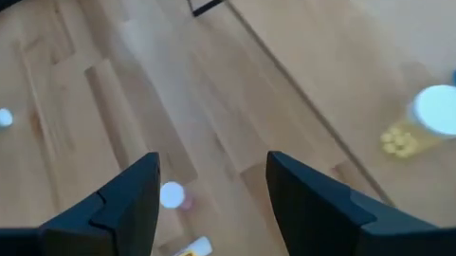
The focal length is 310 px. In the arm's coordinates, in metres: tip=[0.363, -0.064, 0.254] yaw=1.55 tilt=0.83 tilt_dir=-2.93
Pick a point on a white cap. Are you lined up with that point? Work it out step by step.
White cap: at (445, 106)
Going straight down, the gripper lands at: (254, 225)
Error right in the image ≈ 0.105 m
Error up in the image ≈ 0.037 m
Image right, in the arm's axes = (cos(yaw), sin(yaw)) = (cos(1.55), sin(1.55)) = (0.021, 1.000)
Image up, in the arm's axes = (-sin(yaw), cos(yaw)) = (-1.000, 0.021)
Move = error right × image right + error up × image up = 0.105 × (0.021, 1.000) + 0.037 × (-1.000, 0.021) = (-0.035, 0.106) m
Goal = tip + move = (0.363, -0.064) + (-0.035, 0.106) = (0.328, 0.042) m
Distance to move = √((-0.035)² + 0.106²) = 0.112 m
Lined up (within 0.02 m)? 0.112 ≥ 0.02, so no
